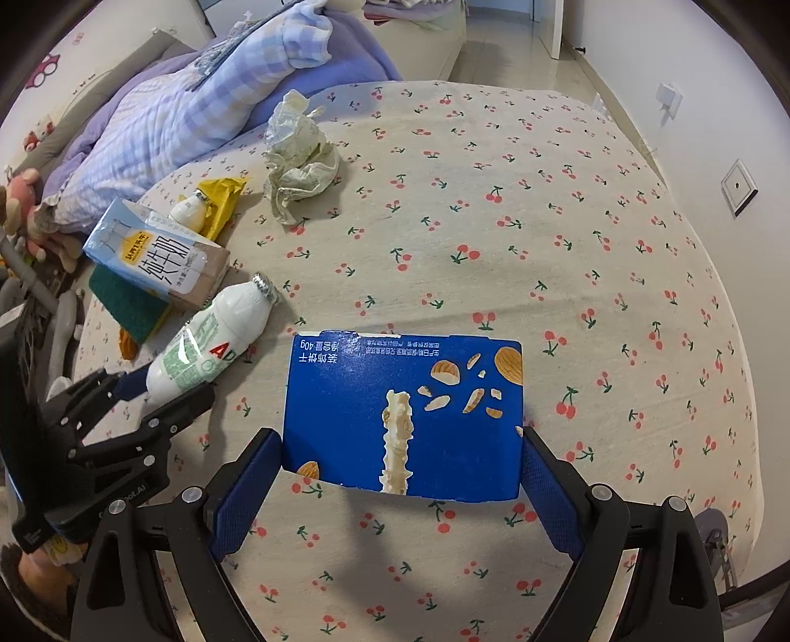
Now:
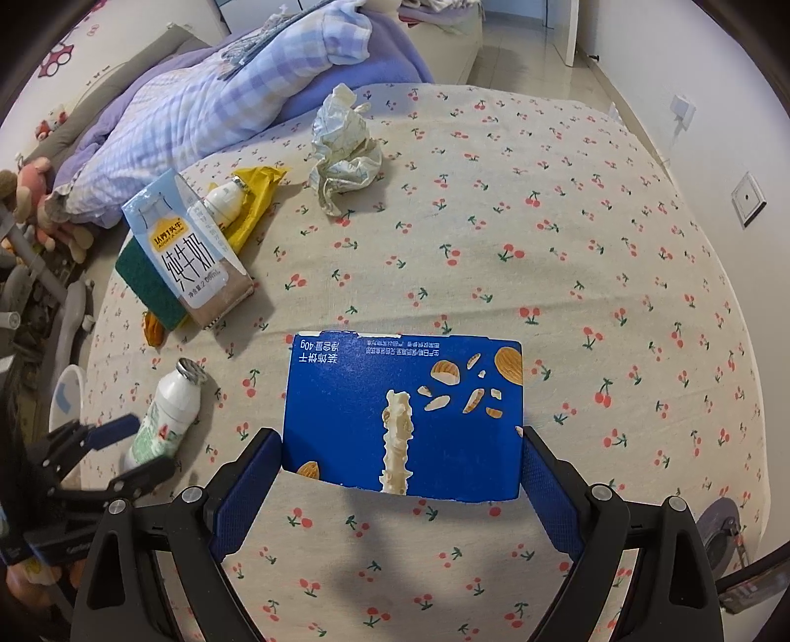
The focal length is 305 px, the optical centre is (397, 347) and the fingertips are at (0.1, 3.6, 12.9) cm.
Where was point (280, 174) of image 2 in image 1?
[240, 185]
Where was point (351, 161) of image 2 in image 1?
[303, 168]
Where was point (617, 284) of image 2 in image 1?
[585, 283]
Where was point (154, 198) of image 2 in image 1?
[111, 225]
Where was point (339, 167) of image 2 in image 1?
[290, 175]
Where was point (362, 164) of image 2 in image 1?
[313, 171]
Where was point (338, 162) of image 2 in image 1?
[289, 170]
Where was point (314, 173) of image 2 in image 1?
[267, 183]
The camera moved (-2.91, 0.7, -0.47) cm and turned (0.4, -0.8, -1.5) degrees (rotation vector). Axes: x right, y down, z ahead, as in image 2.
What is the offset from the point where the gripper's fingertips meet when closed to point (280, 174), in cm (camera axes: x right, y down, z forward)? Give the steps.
In image 1: (240, 185)
Lens distortion: too large to triangulate
Depth by eye: about 22.5 cm
Right of the camera: about -10.4 cm
Down from the camera: about -15.4 cm
From the fingertips = (right, down, depth) - fingertips = (-10.4, -15.4, 22.5) - (0.1, 3.6, 12.9) = (-10.5, -19.0, 9.6) cm
Between the fingers? no
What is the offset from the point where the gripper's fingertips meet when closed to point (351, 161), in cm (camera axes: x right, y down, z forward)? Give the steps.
In image 1: (303, 168)
Lens distortion: too large to triangulate
Depth by eye: about 20.2 cm
Right of the camera: about -3.6 cm
Down from the camera: about -14.4 cm
From the fingertips = (right, down, depth) - fingertips = (-3.6, -14.4, 20.2) - (0.1, 3.6, 12.9) = (-3.7, -18.0, 7.3) cm
Between the fingers? no
